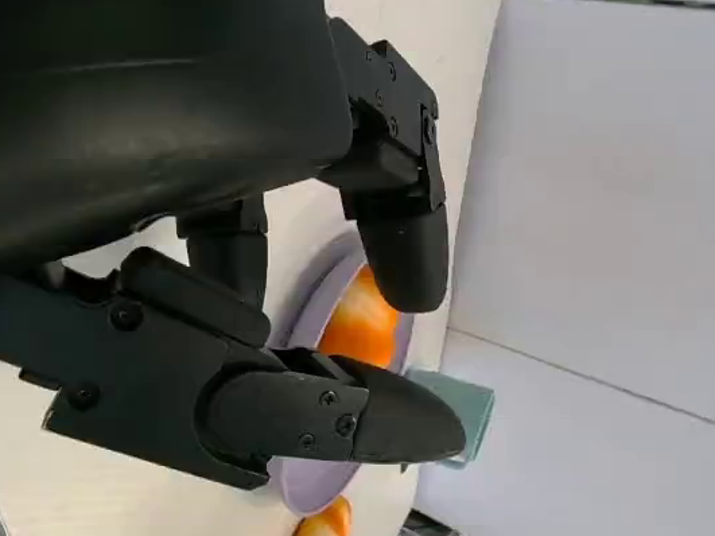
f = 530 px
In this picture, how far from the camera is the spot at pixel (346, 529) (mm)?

Depth: 442 mm.

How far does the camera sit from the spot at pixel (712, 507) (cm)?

About 60.9 cm.

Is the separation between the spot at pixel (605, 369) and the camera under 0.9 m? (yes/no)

yes

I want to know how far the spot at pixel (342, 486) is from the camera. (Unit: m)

I'd say 0.407 m.

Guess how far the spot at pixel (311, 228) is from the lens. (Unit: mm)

Depth: 320 mm.

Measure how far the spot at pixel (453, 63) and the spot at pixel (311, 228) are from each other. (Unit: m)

Looks like 0.255 m.

